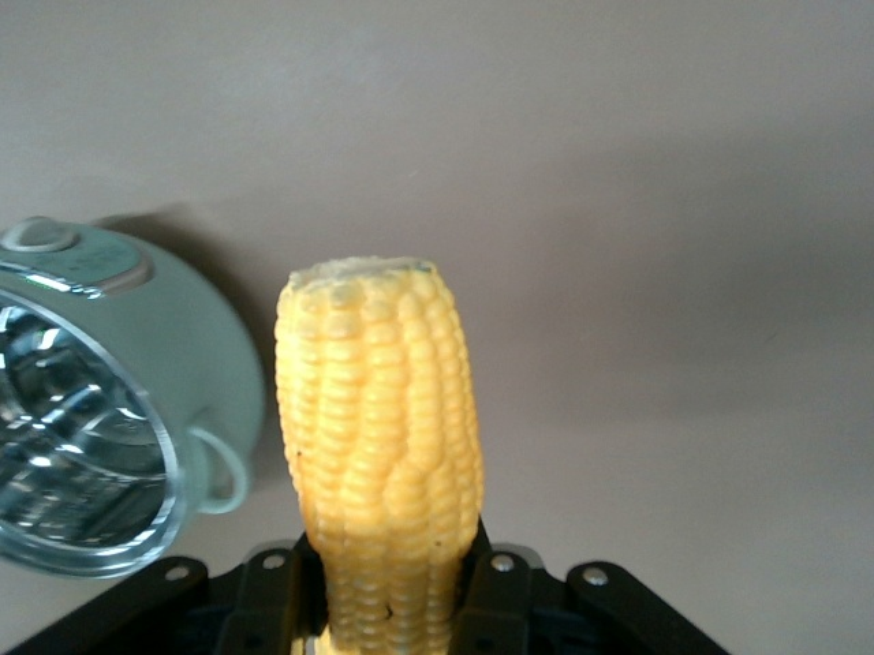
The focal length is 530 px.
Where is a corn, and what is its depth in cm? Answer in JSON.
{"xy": [374, 392], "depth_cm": 10.0}
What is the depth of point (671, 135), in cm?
33.4
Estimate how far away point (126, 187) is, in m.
0.404
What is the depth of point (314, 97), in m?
0.357
